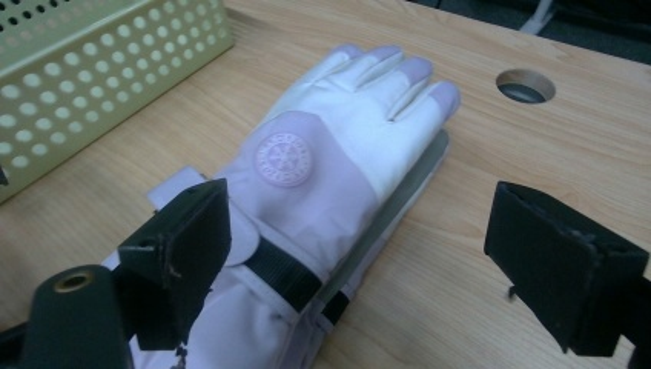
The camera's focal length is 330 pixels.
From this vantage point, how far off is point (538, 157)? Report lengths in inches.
9.9 inches
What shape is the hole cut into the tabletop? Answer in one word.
Round
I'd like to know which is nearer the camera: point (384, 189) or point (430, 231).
point (384, 189)
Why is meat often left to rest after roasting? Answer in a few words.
To help it keep its juices
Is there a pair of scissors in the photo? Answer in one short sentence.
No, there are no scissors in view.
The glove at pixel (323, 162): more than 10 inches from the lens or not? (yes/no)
no
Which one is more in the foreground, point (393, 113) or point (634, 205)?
point (393, 113)
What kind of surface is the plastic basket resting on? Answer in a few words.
A light wood-grain tabletop
